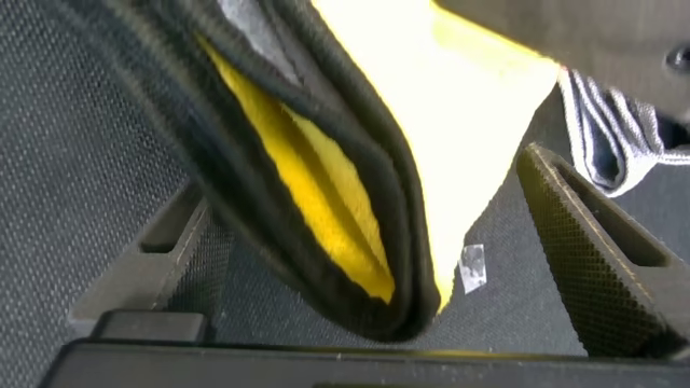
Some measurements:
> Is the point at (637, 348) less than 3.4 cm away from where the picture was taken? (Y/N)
N
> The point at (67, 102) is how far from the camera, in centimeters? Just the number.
9.9
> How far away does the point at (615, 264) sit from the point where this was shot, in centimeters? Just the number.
7.7
